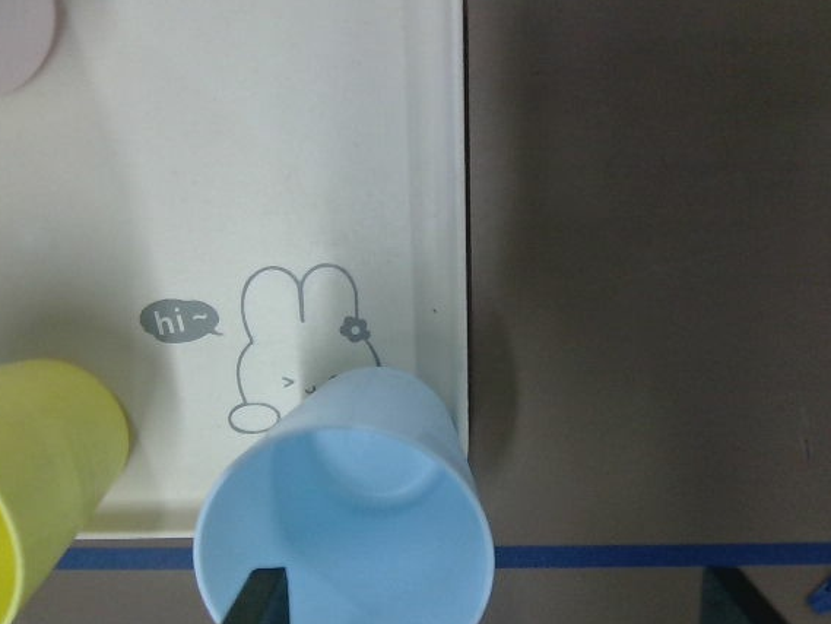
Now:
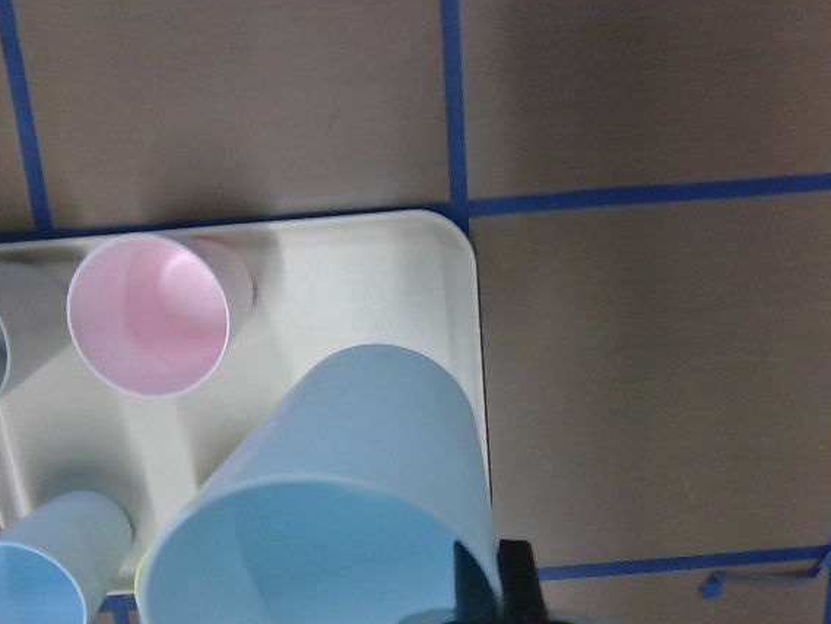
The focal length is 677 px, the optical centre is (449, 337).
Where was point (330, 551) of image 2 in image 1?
out of view
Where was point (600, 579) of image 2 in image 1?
[649, 571]
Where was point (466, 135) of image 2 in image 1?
out of view
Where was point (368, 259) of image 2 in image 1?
out of view
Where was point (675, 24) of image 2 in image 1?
out of view
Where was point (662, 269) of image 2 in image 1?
[814, 14]
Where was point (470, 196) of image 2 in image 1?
out of view
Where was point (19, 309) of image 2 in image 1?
out of view
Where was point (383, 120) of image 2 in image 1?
out of view
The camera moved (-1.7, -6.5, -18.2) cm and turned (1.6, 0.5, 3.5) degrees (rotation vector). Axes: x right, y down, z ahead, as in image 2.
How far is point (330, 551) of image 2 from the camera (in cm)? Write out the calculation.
In image 1: out of view, so can't triangulate
Depth by eye: about 17.8 cm
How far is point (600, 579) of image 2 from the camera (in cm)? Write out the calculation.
In image 1: (649, 571)
Lens distortion: small
Corrected for the turn = (649, 571) rotated by (-1.6, -0.5, -3.5) degrees = (659, 579)
Shift in x = 659 - 600 = 59 px
Pixels from centre = 659 - 449 = 210 px
Depth = (focal length * move right - pixels from centre * move ahead) / shift = (677 * (-1.7) - 210 * (-18.2)) / 59 = (-1150.9 - (-3822)) / 59 = 2671.1 / 59 = 45.3 cm
